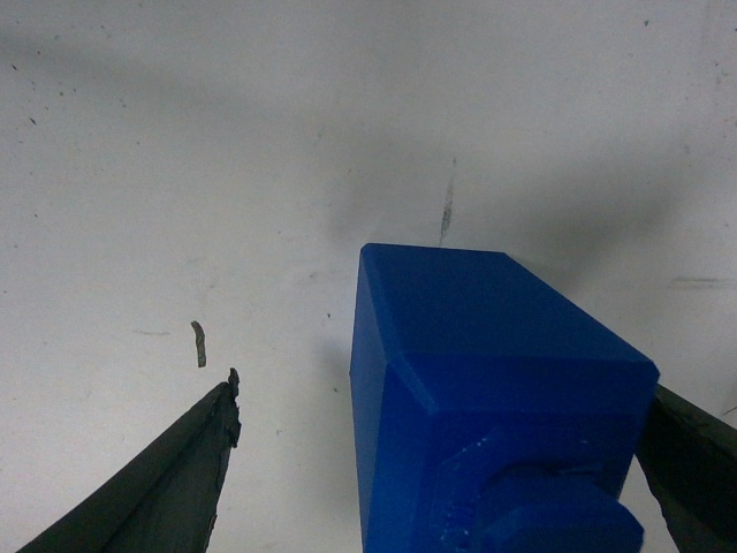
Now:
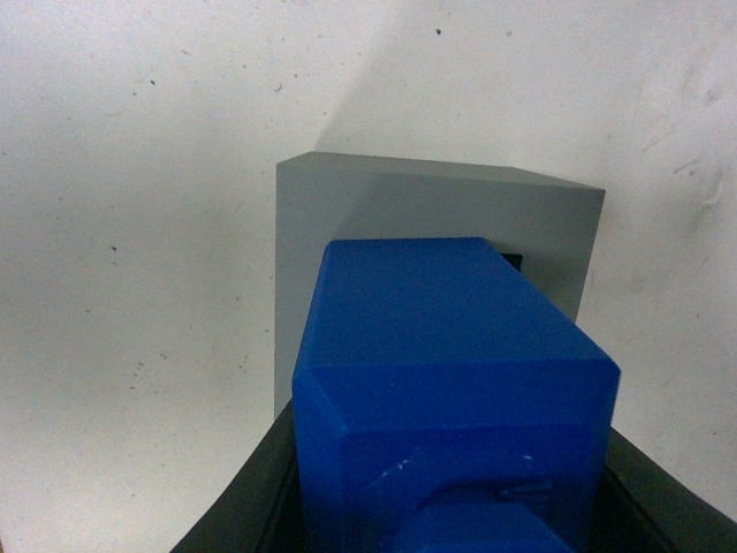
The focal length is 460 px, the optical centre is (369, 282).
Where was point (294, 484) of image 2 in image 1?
on the gripper
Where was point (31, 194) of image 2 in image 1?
out of view
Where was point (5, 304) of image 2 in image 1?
out of view
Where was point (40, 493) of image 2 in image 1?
out of view
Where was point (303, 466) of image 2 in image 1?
on the gripper
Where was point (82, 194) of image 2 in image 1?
out of view
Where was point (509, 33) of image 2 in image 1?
out of view
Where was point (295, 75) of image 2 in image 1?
out of view
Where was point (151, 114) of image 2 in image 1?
out of view
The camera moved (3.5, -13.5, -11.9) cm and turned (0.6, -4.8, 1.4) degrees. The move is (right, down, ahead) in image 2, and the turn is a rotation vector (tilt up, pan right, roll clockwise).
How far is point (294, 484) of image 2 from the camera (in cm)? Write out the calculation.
In image 1: it moves with the camera, so can't triangulate
Depth by eye ≈ 7.1 cm
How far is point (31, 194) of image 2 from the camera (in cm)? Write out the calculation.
In image 1: out of view, so can't triangulate
Depth by eye ≈ 19.4 cm
